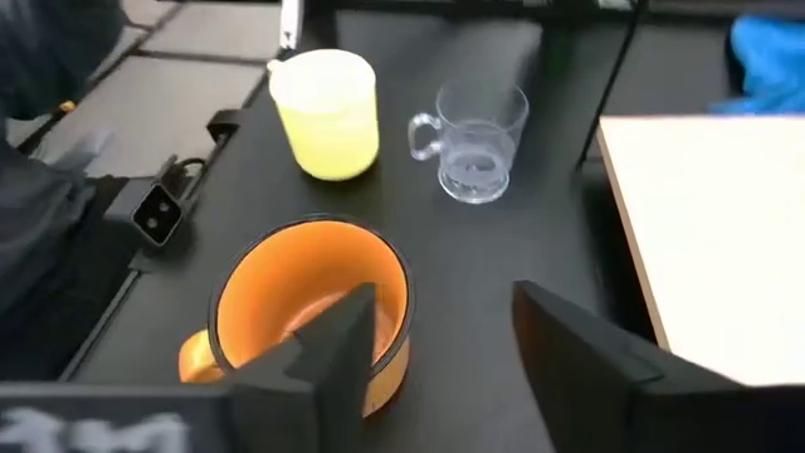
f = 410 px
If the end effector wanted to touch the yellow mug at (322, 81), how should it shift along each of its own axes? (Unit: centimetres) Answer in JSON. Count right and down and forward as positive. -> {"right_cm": -8.0, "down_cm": -5.1, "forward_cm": 26.7}
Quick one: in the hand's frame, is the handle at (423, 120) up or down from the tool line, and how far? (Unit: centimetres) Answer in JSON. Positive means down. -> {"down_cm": -2.2}
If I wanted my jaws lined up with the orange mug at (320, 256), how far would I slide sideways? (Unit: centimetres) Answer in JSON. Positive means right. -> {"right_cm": -6.6}
